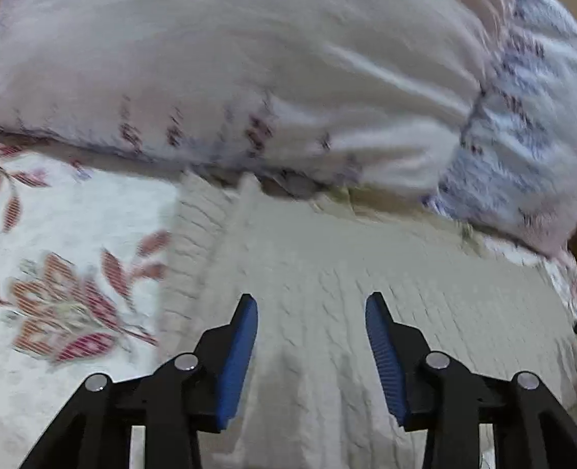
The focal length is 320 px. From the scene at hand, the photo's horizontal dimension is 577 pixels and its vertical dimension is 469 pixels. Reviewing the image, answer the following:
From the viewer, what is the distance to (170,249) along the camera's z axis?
19.1 centimetres

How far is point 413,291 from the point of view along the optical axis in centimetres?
24.0

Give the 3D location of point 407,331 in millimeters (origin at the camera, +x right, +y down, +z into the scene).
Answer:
(38, 32, 93)

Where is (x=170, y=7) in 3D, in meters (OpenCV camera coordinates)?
(-0.080, -0.144, 0.153)

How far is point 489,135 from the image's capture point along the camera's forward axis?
31.3cm

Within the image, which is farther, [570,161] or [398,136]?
[570,161]

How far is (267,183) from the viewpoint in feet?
0.912

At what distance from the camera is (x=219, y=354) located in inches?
3.41

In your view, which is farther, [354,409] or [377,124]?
[377,124]

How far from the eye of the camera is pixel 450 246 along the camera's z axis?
317 mm

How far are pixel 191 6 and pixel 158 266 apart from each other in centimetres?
16.9

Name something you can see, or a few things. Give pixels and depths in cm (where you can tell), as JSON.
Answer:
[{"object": "pillows", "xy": [222, 45], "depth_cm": 17.5}, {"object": "flowered bedspread", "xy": [32, 250]}]

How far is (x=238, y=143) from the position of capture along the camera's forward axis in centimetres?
22.9

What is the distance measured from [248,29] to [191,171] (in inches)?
5.07

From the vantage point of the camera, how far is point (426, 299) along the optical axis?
0.238 metres

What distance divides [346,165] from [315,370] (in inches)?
6.83

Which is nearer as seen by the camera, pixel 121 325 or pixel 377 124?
pixel 121 325

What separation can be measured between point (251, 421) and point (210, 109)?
195mm
